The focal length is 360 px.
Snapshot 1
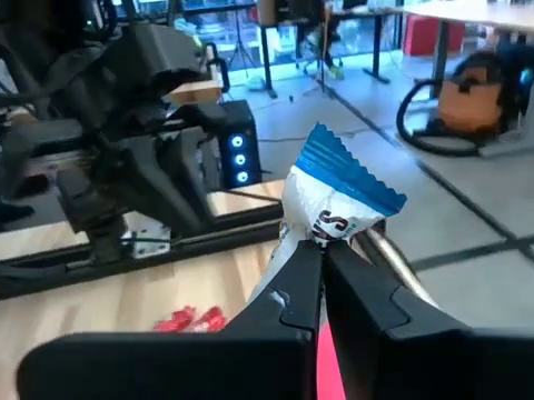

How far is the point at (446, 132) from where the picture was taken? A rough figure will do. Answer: 2.9 metres
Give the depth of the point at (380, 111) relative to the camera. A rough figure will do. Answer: 3.5 metres
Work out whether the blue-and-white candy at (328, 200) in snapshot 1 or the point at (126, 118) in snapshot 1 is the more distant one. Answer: The point at (126, 118) in snapshot 1
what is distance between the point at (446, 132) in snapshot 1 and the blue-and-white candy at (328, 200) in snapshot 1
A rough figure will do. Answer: 3.2 metres
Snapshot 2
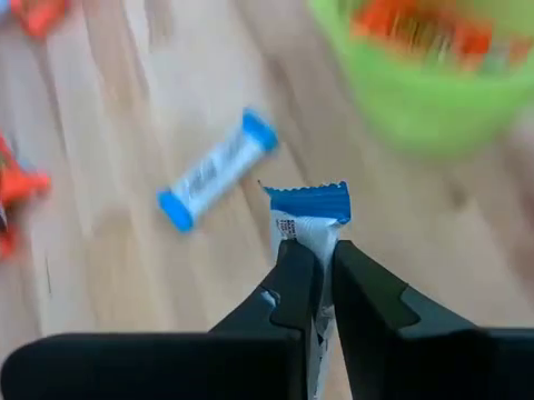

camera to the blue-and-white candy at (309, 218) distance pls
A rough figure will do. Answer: 0.1 metres
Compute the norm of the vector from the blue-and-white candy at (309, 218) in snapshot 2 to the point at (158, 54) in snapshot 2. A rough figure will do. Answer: 0.3 metres
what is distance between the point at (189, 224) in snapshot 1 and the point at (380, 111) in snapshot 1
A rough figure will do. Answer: 3.6 metres
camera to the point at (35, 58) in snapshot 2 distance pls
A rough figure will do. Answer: 0.4 metres
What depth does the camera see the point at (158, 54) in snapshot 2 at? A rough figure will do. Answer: 0.3 metres
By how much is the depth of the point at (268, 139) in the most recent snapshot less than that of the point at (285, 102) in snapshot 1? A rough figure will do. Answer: 3.8 metres
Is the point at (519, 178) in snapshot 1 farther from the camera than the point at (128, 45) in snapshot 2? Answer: Yes
